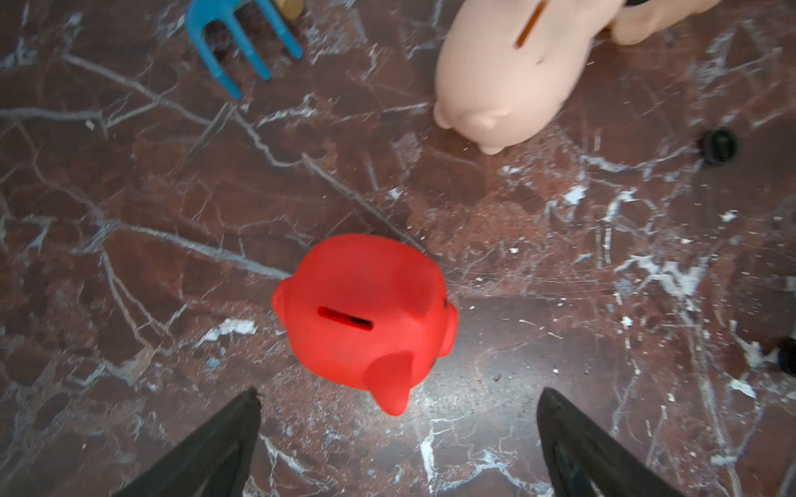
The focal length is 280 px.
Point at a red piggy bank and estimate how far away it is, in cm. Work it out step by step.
Location: (369, 316)
Edge pixels: (301, 262), (433, 363)
Apparent span = √((433 - 301)² + (363 - 262)²) = 166 px
Physical span ≈ 10.1 cm
Distance from the camera = focal length · physical span / apparent span = 280 · 10.1 / 166 = 17.0 cm
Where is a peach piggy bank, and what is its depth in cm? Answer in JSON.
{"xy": [518, 45], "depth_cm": 16.7}
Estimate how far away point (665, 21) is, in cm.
22.8
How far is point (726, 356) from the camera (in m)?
0.273
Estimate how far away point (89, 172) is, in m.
0.250
